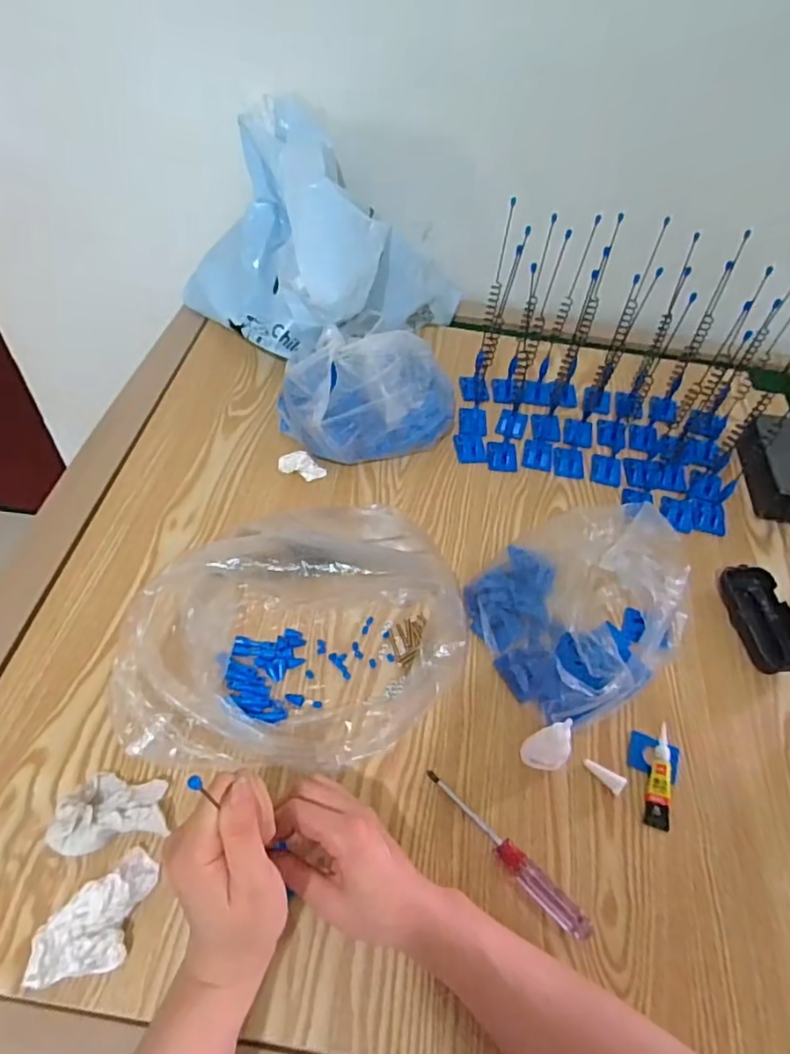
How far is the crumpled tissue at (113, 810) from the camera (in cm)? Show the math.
Edge pixels: (49, 824), (163, 797)
True size ≈ 8.4 cm
Size in pixels = √((163 - 49)² + (824 - 797)²) = 117 px
Focal length ≈ 600 px
Depth = focal length × true size / size in pixels = 600 × 8.4 / 117 = 43.1 cm
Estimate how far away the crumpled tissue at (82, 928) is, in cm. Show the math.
Edge pixels: (23, 990), (157, 863)
True size ≈ 12.1 cm
Size in pixels = √((157 - 23)² + (990 - 863)²) = 185 px
Depth = focal length × true size / size in pixels = 600 × 12.1 / 185 = 39.2 cm
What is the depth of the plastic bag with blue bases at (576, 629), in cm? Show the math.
Edge pixels: (494, 667), (684, 547)
True size ≈ 20.8 cm
Size in pixels = √((684 - 494)² + (667 - 547)²) = 225 px
Depth = focal length × true size / size in pixels = 600 × 20.8 / 225 = 55.5 cm
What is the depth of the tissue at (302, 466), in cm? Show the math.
Edge pixels: (279, 458), (326, 475)
True size ≈ 5.5 cm
Size in pixels = √((326 - 279)² + (475 - 458)²) = 50 px
Depth = focal length × true size / size in pixels = 600 × 5.5 / 50 = 66.0 cm
